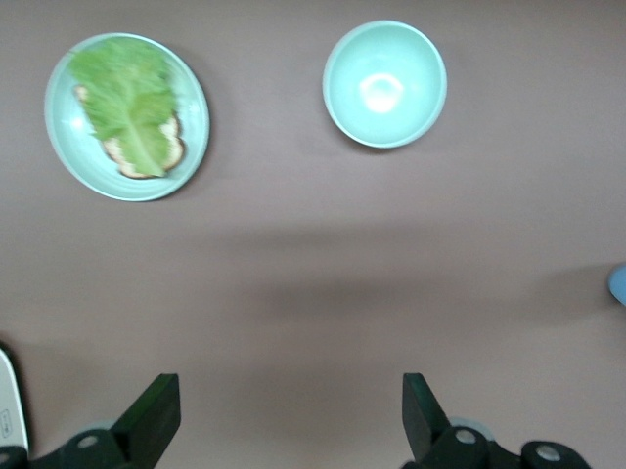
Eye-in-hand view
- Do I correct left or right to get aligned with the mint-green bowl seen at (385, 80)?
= right
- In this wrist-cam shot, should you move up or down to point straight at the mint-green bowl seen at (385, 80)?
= up
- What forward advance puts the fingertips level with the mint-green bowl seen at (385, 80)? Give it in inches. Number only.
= 12.6
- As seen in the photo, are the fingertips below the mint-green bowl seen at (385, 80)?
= yes
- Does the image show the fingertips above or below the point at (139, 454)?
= above
